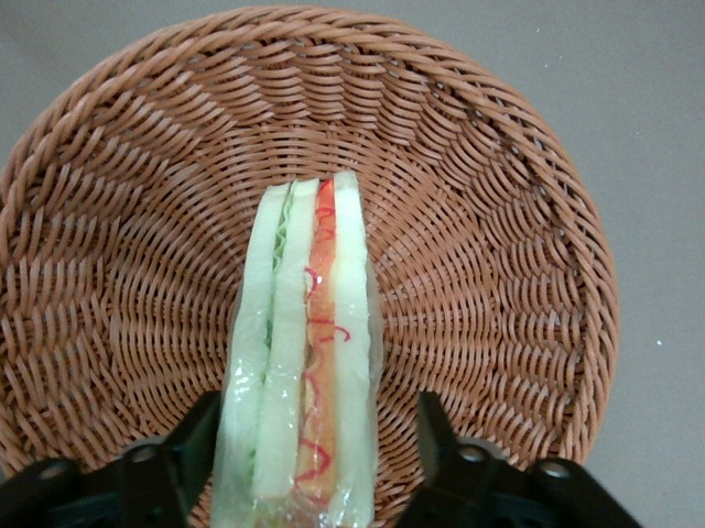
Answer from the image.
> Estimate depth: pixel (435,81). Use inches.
7.2 inches
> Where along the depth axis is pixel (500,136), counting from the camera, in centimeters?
18.6 centimeters
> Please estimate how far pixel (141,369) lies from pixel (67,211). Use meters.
0.091 meters
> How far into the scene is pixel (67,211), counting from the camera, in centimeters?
20.0 centimeters
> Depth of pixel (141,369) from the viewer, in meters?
0.234 meters
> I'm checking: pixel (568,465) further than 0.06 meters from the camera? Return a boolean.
True
